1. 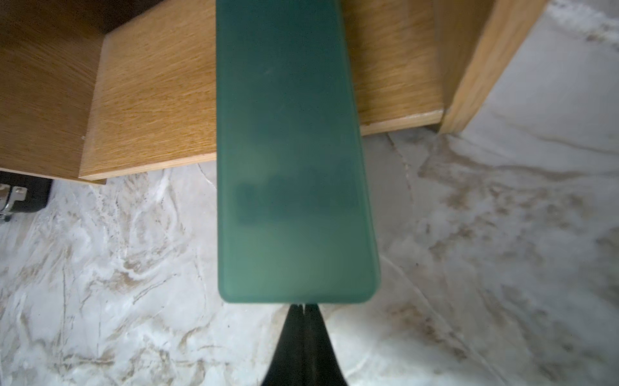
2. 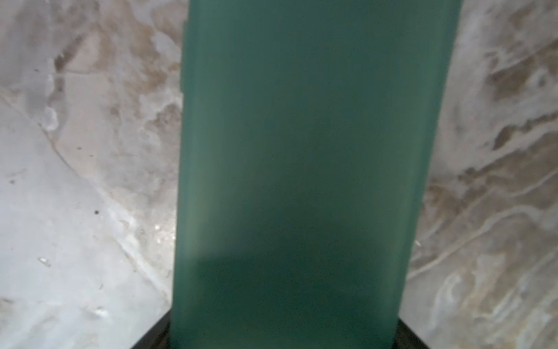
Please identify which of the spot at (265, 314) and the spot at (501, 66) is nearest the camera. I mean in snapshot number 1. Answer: spot at (501, 66)
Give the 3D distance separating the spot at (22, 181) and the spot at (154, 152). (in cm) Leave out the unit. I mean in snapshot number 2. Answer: 5.7
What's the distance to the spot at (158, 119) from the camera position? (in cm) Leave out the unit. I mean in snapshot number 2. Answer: 9.1
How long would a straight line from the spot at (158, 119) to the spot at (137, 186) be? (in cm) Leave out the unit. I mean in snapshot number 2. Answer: 2.7
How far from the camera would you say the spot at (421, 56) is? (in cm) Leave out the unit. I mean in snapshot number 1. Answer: 10.2
